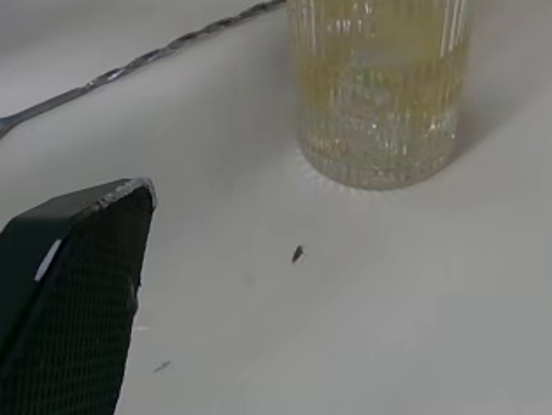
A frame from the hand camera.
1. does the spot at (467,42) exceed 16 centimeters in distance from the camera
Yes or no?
yes
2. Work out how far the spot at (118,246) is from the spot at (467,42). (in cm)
19.5 centimeters
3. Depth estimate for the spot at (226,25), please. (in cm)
35.4 centimeters
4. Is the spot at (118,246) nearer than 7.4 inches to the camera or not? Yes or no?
yes
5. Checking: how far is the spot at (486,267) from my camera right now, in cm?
24.6 centimeters
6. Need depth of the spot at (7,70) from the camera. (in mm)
338 millimeters
